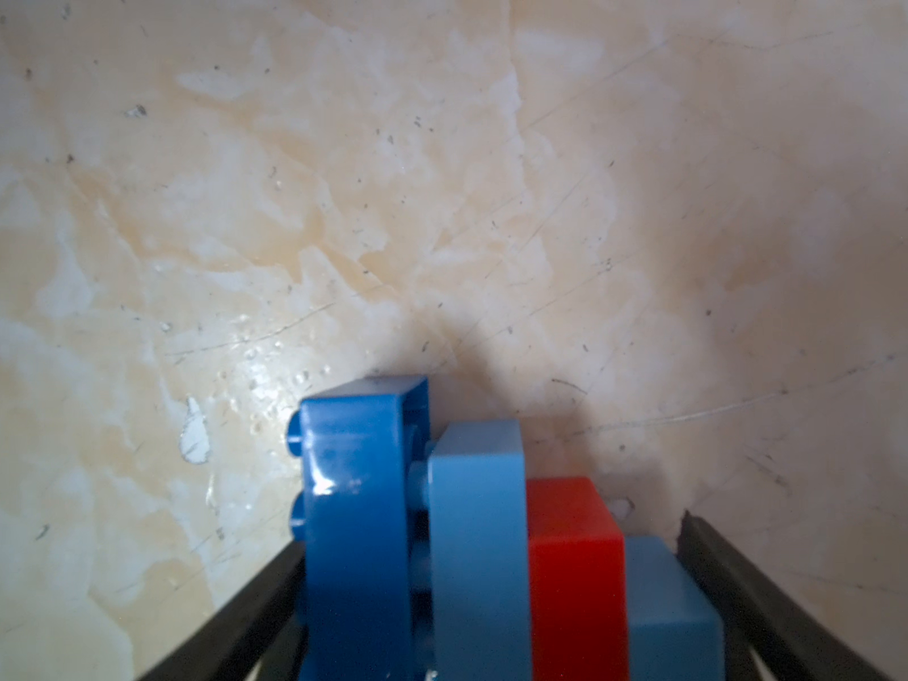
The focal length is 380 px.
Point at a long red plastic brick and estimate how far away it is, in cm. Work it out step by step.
Pixel: (576, 540)
Opposite edges: (529, 581), (624, 578)
Size in the image = √((624 - 529)² + (581 - 578)²) = 95 px
Actual size ≈ 1.8 cm
Depth = focal length × actual size / size in the image = 380 × 1.8 / 95 = 7.2 cm
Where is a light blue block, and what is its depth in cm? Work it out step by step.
Pixel: (474, 464)
Opposite edges: (431, 554), (527, 550)
Size in the image = √((527 - 431)² + (554 - 550)²) = 96 px
Actual size ≈ 1.8 cm
Depth = focal length × actual size / size in the image = 380 × 1.8 / 96 = 7.1 cm
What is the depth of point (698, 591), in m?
0.074
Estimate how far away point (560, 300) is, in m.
0.108
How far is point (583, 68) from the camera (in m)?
0.109
